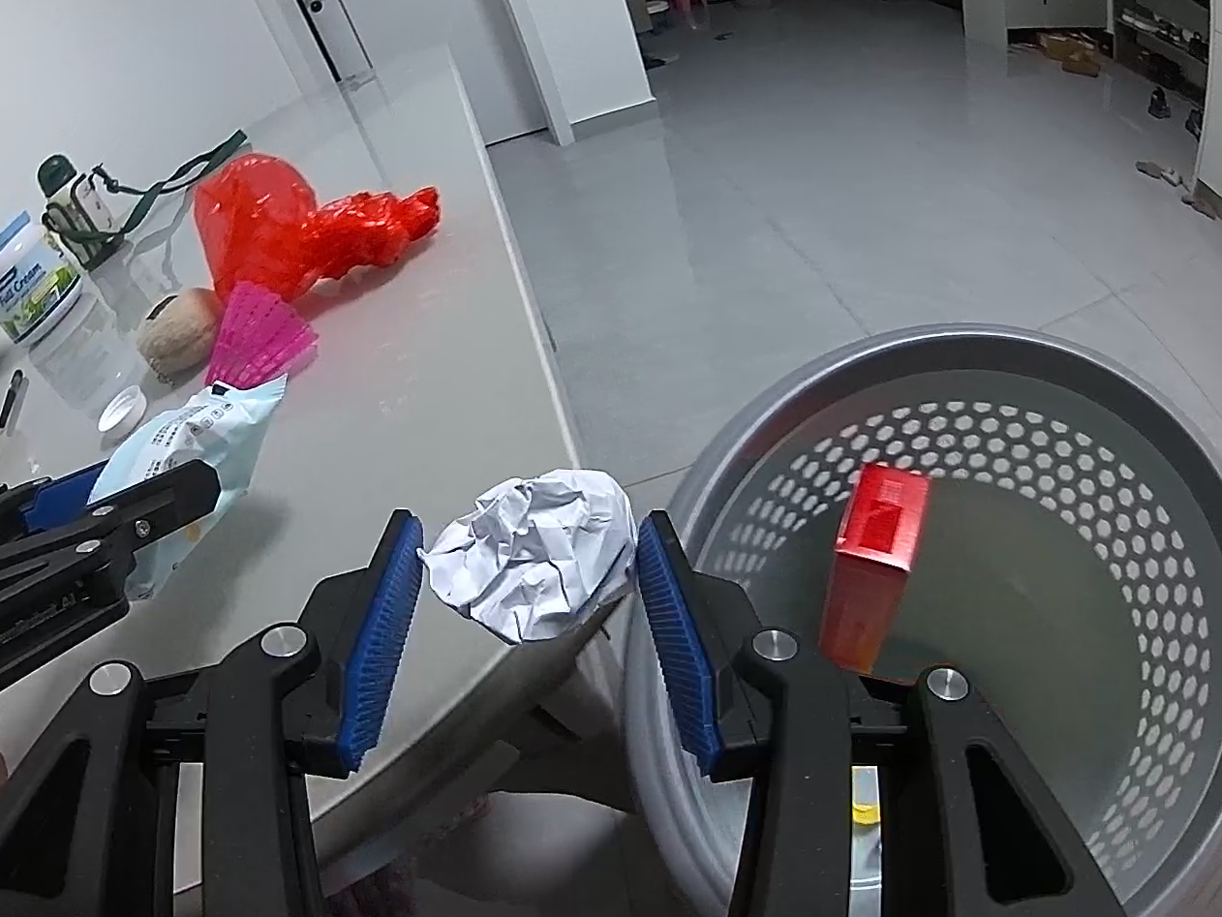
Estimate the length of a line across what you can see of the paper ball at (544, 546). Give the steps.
Physical span ≈ 3.9 cm
Edges: (459, 613), (620, 487)
Apparent span = √((620 − 459)² + (613 − 487)²) = 204 px
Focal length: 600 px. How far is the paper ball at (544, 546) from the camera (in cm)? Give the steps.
Depth = focal length × physical span ÷ apparent span = 600 × 3.9 ÷ 204 = 11.5 cm
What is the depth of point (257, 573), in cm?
21.0
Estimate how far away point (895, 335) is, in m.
0.216
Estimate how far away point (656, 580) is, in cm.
10.0
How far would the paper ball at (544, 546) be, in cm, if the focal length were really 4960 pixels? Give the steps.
Depth = focal length × physical span ÷ apparent span = 4960 × 3.9 ÷ 204 = 94.8 cm
